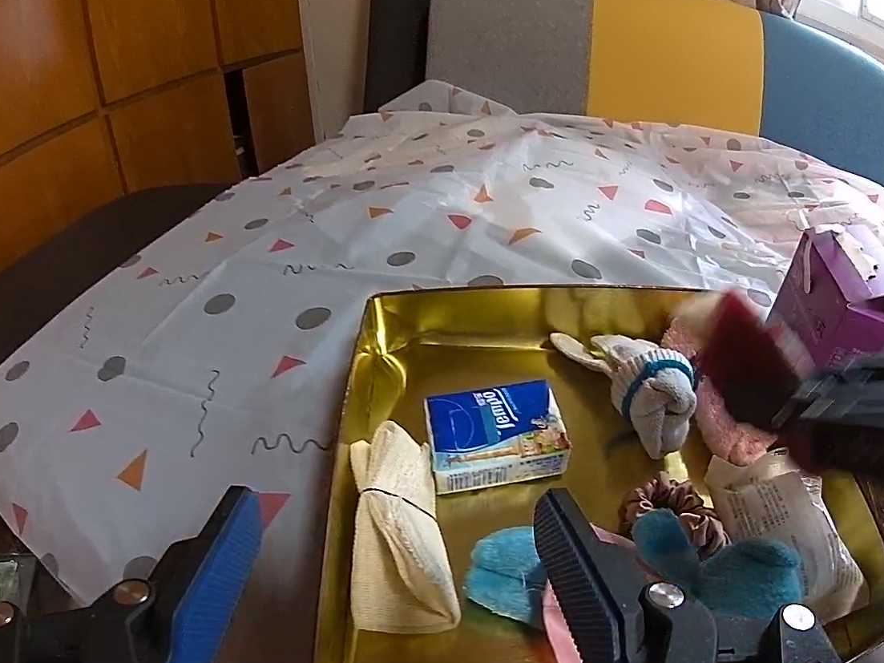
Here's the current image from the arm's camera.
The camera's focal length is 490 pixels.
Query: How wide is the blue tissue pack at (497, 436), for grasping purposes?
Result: around 2.9 inches
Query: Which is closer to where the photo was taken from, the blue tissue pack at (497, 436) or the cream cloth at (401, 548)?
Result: the cream cloth
